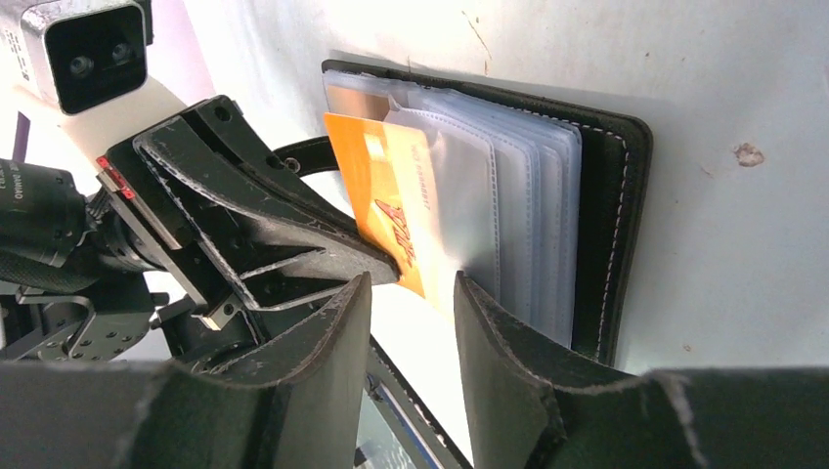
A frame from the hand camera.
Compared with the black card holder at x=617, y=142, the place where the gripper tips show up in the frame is lower.
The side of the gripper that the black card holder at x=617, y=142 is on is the right.
